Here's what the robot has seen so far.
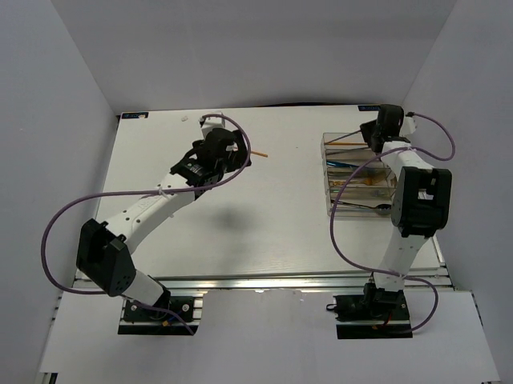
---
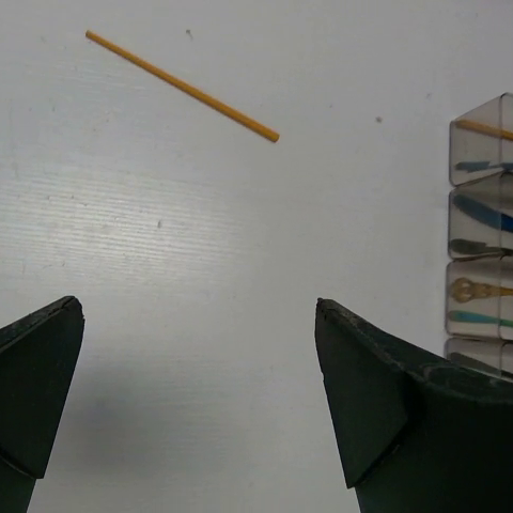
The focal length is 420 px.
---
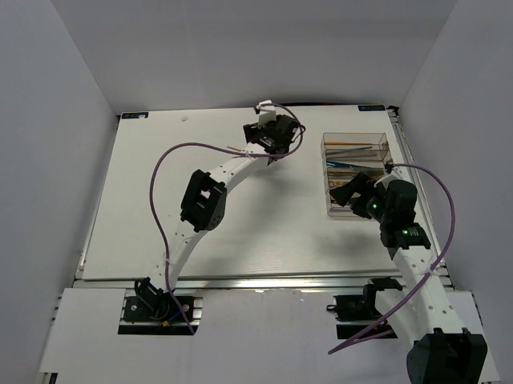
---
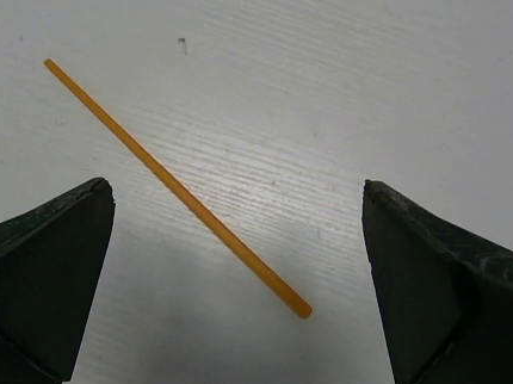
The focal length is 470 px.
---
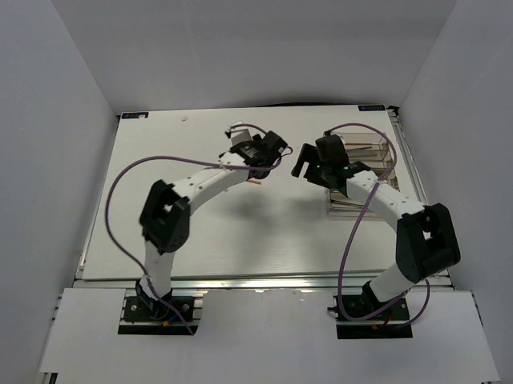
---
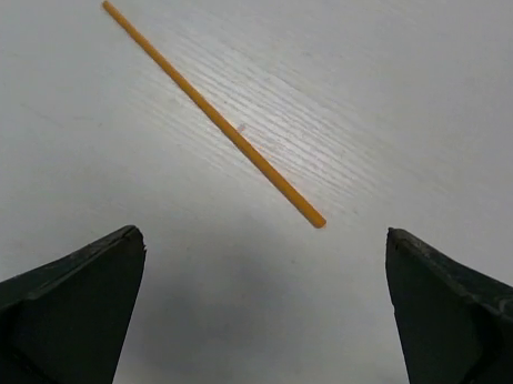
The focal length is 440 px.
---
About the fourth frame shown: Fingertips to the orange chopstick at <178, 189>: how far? 9.4 cm
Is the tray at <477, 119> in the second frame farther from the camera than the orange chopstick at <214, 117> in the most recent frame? yes
